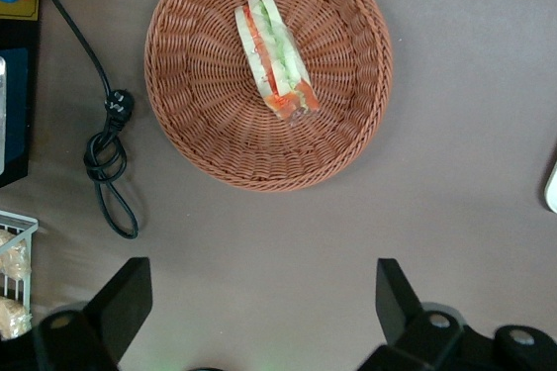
The basket at (212, 113) lies roughly 14.8 inches from the fingertips.
